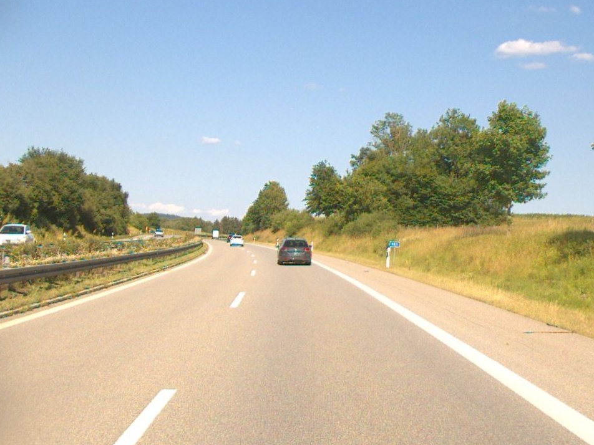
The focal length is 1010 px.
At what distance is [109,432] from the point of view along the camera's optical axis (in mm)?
8112

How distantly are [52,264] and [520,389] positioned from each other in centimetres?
1888

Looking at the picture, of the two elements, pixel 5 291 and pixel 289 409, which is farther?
pixel 5 291

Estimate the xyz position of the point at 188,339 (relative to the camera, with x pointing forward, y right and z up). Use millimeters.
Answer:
(15445, -1654, -1703)

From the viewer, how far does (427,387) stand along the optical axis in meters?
10.5

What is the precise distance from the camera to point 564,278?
33268 mm

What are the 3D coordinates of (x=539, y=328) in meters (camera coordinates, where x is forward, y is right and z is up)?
(17.60, 4.26, -1.77)

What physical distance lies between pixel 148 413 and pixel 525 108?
53.7m

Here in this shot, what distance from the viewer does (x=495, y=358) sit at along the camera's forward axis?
13024 mm

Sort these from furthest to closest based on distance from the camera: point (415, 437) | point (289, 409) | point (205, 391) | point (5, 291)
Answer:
point (5, 291) → point (205, 391) → point (289, 409) → point (415, 437)

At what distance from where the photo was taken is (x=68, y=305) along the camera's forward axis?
77.8 feet

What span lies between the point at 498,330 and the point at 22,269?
40.1 ft

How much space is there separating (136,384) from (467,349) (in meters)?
5.20

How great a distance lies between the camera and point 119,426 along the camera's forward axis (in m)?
8.34

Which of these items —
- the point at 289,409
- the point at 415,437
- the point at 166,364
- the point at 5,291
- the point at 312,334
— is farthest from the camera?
the point at 5,291

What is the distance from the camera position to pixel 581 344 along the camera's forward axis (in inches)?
586

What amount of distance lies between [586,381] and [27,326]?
1032 centimetres

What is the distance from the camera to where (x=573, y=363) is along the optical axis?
12515 mm

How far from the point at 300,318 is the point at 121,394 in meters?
9.63

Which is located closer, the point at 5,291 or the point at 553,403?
the point at 553,403

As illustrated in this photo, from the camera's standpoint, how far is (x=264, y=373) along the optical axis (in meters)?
11.8

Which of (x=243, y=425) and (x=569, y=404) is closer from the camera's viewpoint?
(x=243, y=425)

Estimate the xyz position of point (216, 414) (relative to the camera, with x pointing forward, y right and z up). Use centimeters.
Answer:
(894, -71, -163)
